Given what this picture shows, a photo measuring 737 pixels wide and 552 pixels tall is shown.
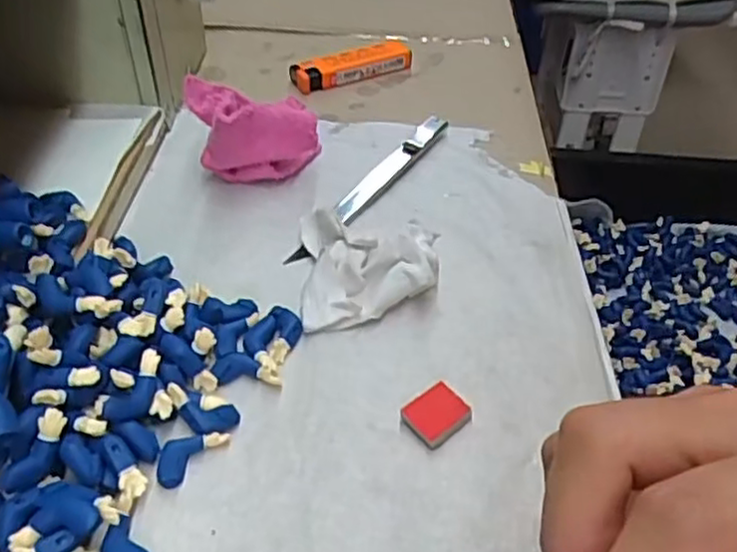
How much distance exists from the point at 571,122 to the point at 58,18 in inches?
52.02

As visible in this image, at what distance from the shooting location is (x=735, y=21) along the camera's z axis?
1167mm

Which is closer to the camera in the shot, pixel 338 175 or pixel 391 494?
pixel 391 494

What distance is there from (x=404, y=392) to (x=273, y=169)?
149 millimetres

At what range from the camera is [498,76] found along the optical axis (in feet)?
1.517

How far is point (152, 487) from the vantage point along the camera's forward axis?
9.88 inches

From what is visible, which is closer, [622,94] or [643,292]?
[643,292]

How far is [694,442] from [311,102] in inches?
13.48

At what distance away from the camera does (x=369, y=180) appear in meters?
0.385

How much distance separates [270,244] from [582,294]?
0.147 metres

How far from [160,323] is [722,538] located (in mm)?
218

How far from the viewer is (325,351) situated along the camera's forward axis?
0.984 ft

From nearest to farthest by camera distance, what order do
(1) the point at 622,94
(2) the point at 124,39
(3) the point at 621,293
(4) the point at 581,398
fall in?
1. (4) the point at 581,398
2. (2) the point at 124,39
3. (3) the point at 621,293
4. (1) the point at 622,94

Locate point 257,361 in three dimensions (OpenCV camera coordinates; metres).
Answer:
(-0.044, 0.034, 0.287)

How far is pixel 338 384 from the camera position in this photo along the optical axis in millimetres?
288

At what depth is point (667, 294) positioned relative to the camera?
668 mm

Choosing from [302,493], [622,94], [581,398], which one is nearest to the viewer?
[302,493]

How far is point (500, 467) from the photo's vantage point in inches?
10.22

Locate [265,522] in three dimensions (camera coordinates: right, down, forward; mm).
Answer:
(-35, 83, 243)

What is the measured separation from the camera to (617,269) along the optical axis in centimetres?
68.2

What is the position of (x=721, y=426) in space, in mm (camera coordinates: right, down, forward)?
(75, 32, 153)

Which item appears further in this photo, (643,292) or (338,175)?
(643,292)

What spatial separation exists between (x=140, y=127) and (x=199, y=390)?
0.553 feet
